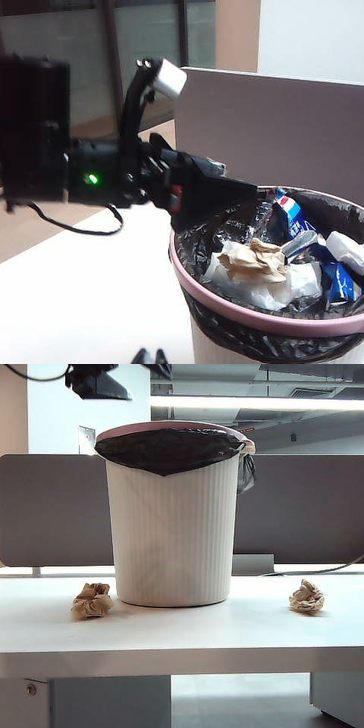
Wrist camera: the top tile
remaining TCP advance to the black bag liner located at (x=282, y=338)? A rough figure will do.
15 centimetres
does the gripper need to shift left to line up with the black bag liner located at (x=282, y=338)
no
